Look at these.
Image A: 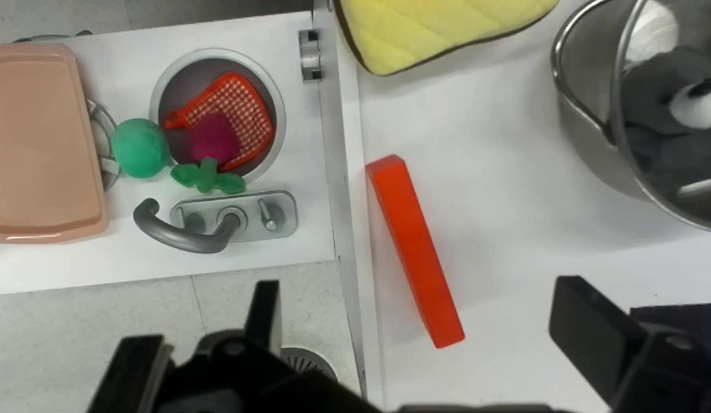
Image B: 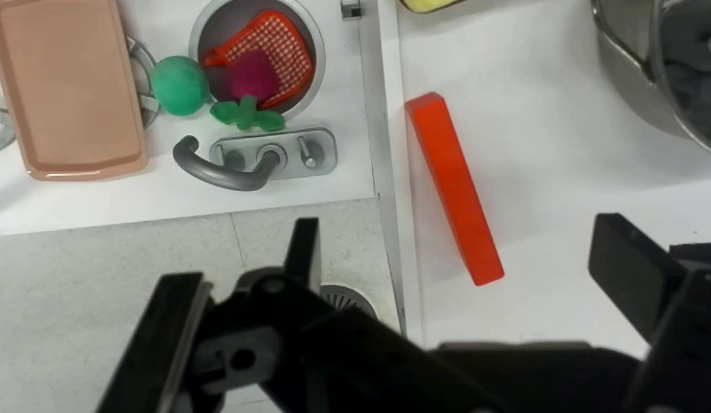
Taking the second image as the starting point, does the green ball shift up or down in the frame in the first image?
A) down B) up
A
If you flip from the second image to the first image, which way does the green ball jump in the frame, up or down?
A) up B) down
B
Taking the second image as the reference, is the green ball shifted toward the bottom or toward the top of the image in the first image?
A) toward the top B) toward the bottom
B
